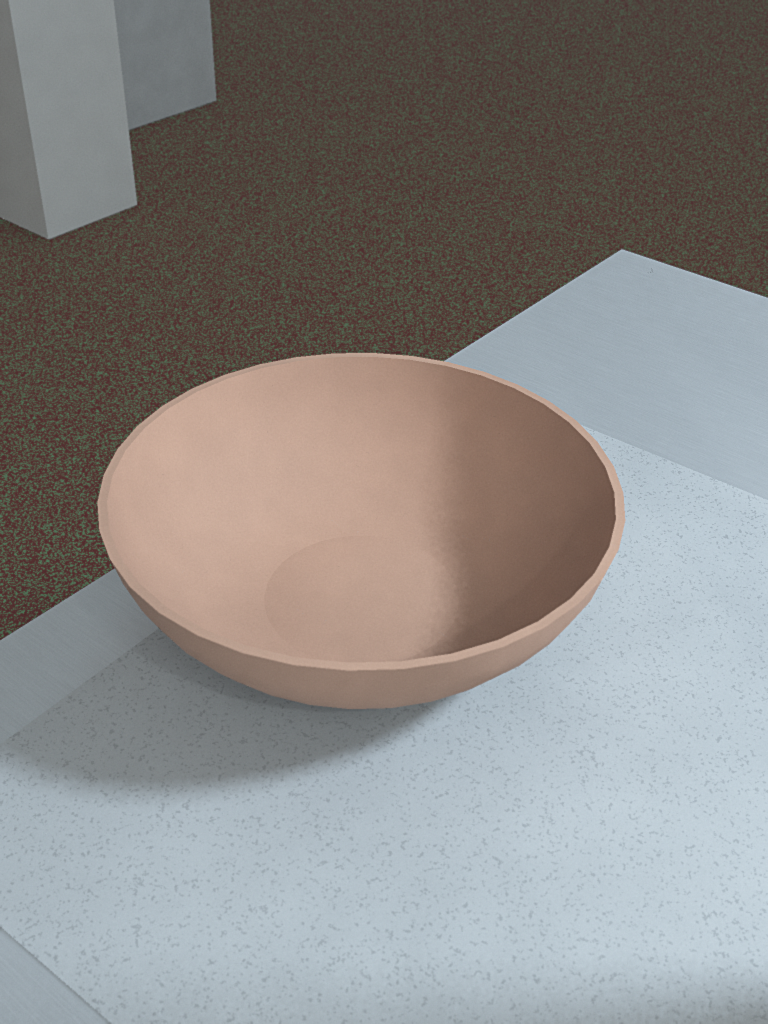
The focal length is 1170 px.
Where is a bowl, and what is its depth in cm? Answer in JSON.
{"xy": [361, 526], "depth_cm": 45.1}
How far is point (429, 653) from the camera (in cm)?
39.7
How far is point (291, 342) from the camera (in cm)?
182.7
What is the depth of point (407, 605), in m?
0.417
